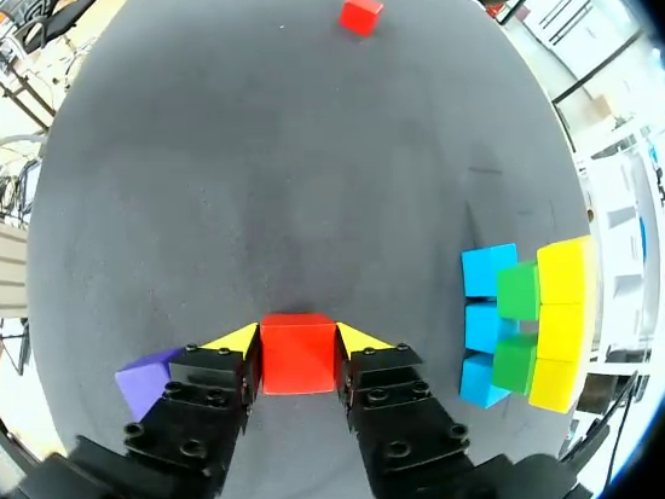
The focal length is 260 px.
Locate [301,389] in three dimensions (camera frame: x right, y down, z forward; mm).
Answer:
(-12, 61, 99)

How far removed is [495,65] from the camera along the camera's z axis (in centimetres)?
22.2

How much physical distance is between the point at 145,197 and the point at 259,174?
6.7 centimetres

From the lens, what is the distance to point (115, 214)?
10.5 cm

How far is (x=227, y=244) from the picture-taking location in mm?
121

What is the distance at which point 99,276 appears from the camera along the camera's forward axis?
0.324 feet

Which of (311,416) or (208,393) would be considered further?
(311,416)

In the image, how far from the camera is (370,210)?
143mm

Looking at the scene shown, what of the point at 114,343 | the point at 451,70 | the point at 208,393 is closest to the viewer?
the point at 208,393

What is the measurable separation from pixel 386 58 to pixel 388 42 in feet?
0.097

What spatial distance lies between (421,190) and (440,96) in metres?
0.101

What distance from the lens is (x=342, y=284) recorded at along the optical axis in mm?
134

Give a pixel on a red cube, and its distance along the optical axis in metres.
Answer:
[299, 354], 0.100 metres

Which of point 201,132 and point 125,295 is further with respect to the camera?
point 201,132

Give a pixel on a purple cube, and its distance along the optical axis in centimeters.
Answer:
(148, 377), 7.6 centimeters

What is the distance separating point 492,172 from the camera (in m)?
0.178

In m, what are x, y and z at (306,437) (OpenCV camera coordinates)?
(-0.012, 0.109, 0.118)

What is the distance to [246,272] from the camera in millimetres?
122
